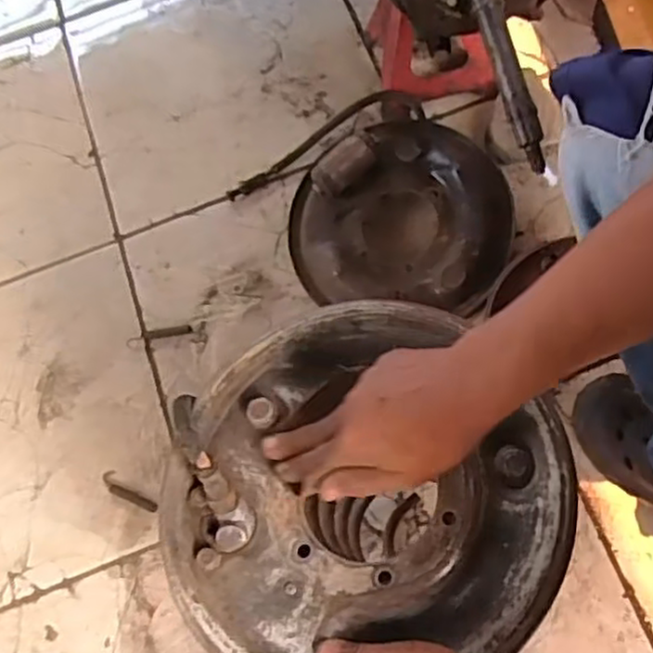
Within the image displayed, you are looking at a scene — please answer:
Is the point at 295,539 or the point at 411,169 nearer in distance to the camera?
the point at 295,539

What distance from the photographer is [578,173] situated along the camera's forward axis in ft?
1.579

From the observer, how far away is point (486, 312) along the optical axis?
82.8cm

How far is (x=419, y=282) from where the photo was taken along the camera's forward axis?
0.836 meters

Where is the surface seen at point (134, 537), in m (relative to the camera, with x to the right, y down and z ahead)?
(-0.204, 0.237, 0.822)

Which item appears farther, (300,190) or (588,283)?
(300,190)

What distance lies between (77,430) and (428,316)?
21.50 inches

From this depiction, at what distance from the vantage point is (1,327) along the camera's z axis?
97.8 cm

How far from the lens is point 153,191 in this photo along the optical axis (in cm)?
102.0

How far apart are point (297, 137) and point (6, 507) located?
22.67 inches

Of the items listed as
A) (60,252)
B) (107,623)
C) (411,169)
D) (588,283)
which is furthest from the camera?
(60,252)

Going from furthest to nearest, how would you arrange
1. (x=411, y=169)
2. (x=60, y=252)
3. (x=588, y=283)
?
(x=60, y=252) > (x=411, y=169) > (x=588, y=283)

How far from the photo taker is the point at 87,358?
0.933 meters

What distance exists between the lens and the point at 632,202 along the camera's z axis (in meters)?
0.347

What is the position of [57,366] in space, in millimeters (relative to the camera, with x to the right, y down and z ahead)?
(-314, 54, 937)

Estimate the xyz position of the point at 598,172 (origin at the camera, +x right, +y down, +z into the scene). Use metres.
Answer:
(0.189, -0.106, 0.468)

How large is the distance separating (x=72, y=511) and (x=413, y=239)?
51.2 cm

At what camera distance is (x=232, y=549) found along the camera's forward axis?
1.565 feet

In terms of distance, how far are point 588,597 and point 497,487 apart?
314mm

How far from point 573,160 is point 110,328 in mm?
644

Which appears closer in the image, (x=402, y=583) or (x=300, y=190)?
(x=402, y=583)

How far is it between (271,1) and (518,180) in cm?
47.6

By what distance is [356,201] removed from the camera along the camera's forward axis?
895mm
